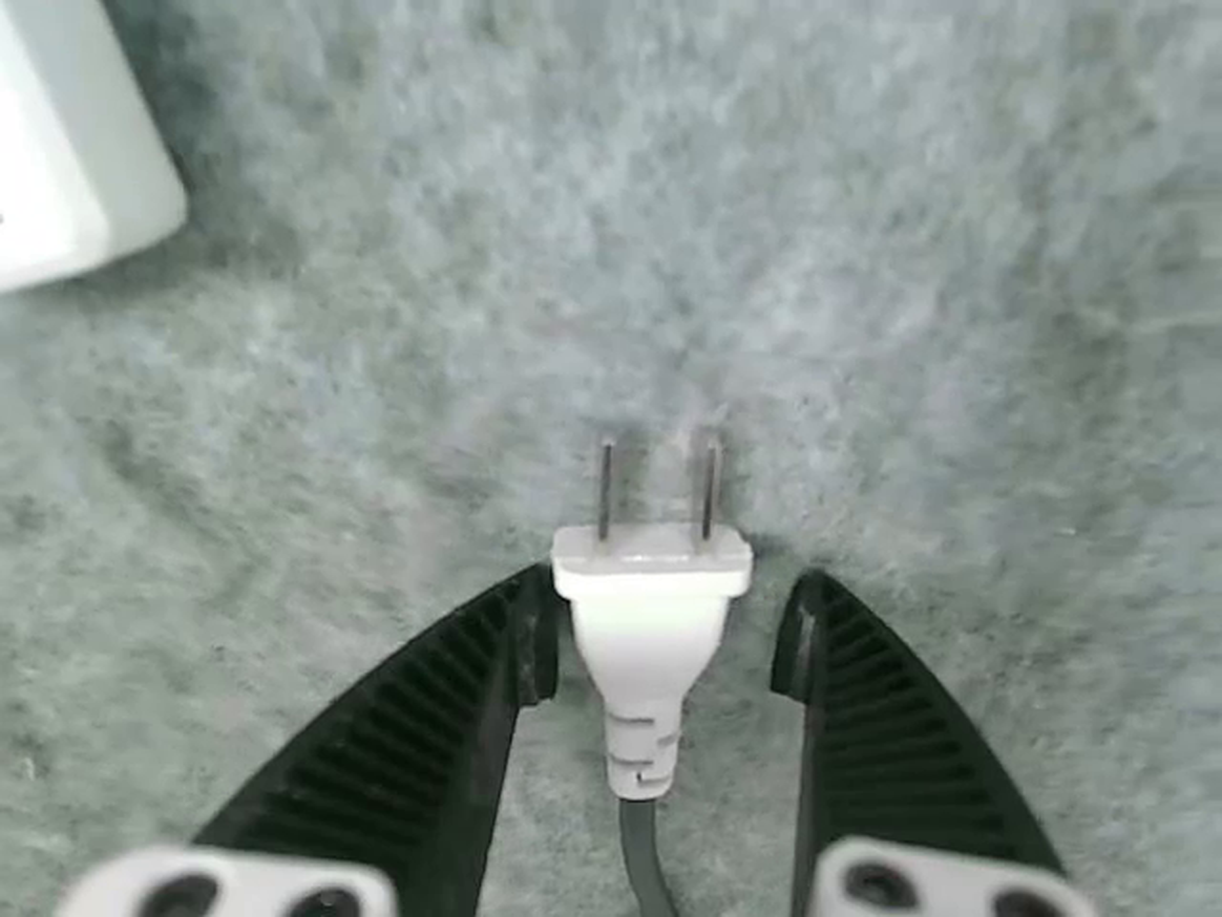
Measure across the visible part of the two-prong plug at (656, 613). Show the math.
Actual size ≈ 2.3 cm
Edges: (576, 636), (747, 589)
Size in pixels = √((747 − 576)² + (636 − 589)²) = 177 px
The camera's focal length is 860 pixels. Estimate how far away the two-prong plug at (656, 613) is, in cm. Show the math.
Distance from the camera = focal length × actual size / size in pixels = 860 × 2.3 / 177 = 11.2 cm
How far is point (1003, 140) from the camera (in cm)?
9.9
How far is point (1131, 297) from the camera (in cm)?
10.7
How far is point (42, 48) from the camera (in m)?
0.080
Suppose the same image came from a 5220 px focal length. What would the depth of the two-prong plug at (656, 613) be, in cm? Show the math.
Distance from the camera = focal length × actual size / size in pixels = 5220 × 2.3 / 177 = 67.8 cm
